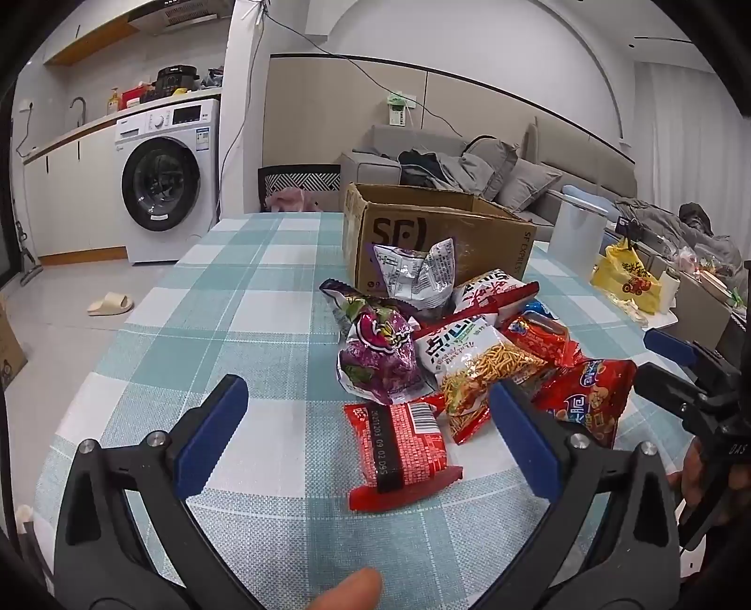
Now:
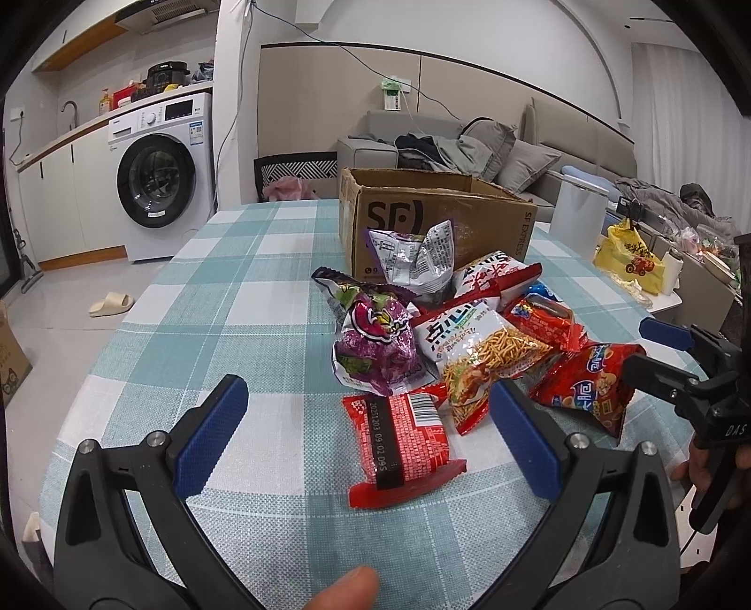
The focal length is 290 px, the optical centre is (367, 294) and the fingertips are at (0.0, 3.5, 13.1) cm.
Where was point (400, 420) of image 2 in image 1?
[400, 427]
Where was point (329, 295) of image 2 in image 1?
[336, 306]
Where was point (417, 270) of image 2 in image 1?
[419, 285]
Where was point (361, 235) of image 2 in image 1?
[366, 250]
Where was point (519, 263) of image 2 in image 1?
[517, 282]
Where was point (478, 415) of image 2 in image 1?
[475, 425]
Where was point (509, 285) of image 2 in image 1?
[506, 302]
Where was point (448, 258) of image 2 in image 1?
[449, 275]
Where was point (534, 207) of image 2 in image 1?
[534, 227]
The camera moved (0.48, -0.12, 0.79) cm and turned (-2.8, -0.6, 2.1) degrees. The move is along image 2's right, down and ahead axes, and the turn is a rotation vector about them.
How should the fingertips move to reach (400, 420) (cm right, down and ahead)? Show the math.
In image 1: (400, 427)
Lens distortion: too large to triangulate
Depth by eye ≈ 14.0 cm
Right of the camera ≈ 1.7 cm
Down from the camera ≈ 6.5 cm
Offset = (right, down, depth) - fingertips = (1.7, 6.5, 14.0) - (0.0, 3.5, 13.1) = (1.7, 3.0, 0.9) cm
Would closing now pinch that exact spot? no
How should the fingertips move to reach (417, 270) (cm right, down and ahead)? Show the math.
In image 1: (419, 285)
Lens distortion: small
Without the rotation = (419, 285) rotated by (2.8, 0.6, -2.1) degrees = (422, 269)
Shift in x = 422 - 417 = 5 px, too small to triangulate
Depth by eye ≈ 24.1 cm
Right of the camera = (x - centre x) · depth / focal length = (417 - 367) · 24.1 / 290 = 4.2 cm
Down from the camera = (y - centre y) · depth / focal length = (270 - 294) · 24.1 / 290 = -2.0 cm
Offset = (right, down, depth) - fingertips = (4.2, -2.0, 24.1) - (0.0, 3.5, 13.1) = (4.2, -5.5, 11.0) cm
Would closing now pinch that exact spot? no
